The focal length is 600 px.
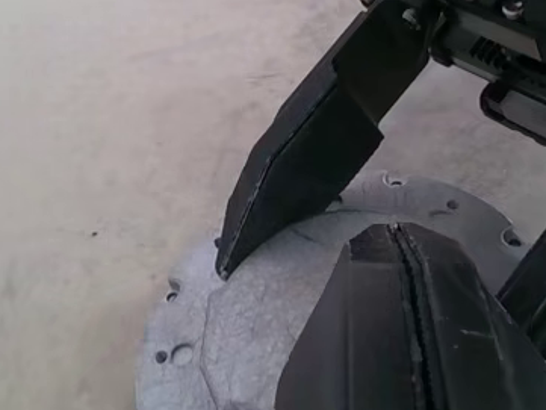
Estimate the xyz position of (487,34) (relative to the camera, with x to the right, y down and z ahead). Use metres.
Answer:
(0.040, -0.032, 0.107)

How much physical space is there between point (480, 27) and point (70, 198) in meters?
0.17

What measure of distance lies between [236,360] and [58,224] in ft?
0.38

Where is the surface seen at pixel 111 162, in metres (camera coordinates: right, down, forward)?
(-0.061, -0.016, 0.233)

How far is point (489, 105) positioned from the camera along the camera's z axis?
0.424 feet

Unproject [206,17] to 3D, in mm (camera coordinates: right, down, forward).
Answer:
(-31, -90, 287)

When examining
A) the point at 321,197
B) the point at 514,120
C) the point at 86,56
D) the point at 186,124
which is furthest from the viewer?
the point at 86,56

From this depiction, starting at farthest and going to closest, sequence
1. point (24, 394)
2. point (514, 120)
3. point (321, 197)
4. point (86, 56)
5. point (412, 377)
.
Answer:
1. point (86, 56)
2. point (24, 394)
3. point (321, 197)
4. point (514, 120)
5. point (412, 377)

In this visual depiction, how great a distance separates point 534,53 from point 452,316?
58 millimetres

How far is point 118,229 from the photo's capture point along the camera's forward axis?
0.21 metres

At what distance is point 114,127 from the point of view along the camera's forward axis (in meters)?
0.25

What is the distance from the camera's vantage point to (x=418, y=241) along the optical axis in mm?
92

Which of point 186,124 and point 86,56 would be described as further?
point 86,56

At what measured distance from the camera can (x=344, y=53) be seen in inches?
5.19

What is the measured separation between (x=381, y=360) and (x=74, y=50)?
267 mm

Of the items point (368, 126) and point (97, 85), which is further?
point (97, 85)

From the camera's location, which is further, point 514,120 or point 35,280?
point 35,280

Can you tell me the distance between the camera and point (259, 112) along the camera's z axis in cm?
23.4

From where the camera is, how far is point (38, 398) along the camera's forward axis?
0.576 feet

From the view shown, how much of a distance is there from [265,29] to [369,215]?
15.2cm

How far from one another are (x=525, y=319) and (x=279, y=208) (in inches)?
2.61

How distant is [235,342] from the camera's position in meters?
0.13

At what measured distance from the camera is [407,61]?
0.14 metres
